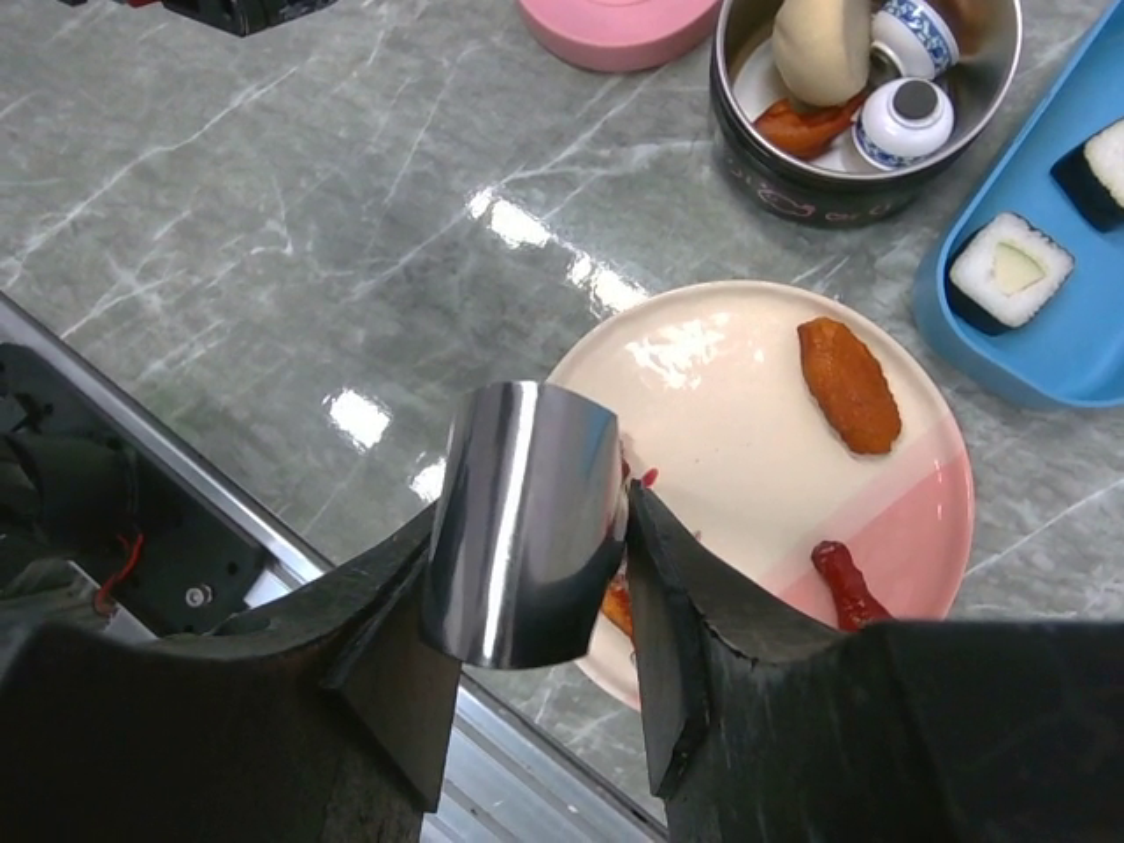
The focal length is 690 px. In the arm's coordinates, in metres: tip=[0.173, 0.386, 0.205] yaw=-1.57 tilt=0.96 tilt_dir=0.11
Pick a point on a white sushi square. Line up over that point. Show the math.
White sushi square: pixel (1012, 267)
Spot straight below the gripper: (550, 503)
Gap right in the image ~ 0.168 m
Gap up in the image ~ 0.094 m
Image right, in the arm's axes = (cos(yaw), sin(yaw)) = (cos(-1.57), sin(-1.57)) = (0.001, -1.000)
Image up, in the arm's axes = (-sin(yaw), cos(yaw)) = (1.000, 0.001)
Move = gap right * image right + gap up * image up = 0.168 * (0.001, -1.000) + 0.094 * (1.000, 0.001) = (0.094, -0.168) m
Goal = tip + move = (0.173, 0.386) + (0.094, -0.168) = (0.267, 0.218) m
Distance to move = sqrt(0.094**2 + (-0.168)**2) = 0.193 m
Lined up already (within 0.02 m)? 0.193 >= 0.02, so no
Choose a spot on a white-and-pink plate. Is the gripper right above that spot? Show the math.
White-and-pink plate: pixel (696, 367)
Spot straight below the gripper: (550, 503)
Gap right in the image ~ 0.032 m
Gap up in the image ~ 0.056 m
Image right, in the arm's axes = (cos(yaw), sin(yaw)) = (cos(-1.57), sin(-1.57)) = (0.001, -1.000)
Image up, in the arm's axes = (-sin(yaw), cos(yaw)) = (1.000, 0.001)
Move = gap right * image right + gap up * image up = 0.032 * (0.001, -1.000) + 0.056 * (1.000, 0.001) = (0.056, -0.032) m
Goal = tip + move = (0.173, 0.386) + (0.056, -0.032) = (0.229, 0.354) m
Distance to move = sqrt(0.056**2 + (-0.032)**2) = 0.064 m
Lined up (within 0.02 m)? 0.064 >= 0.02, so no
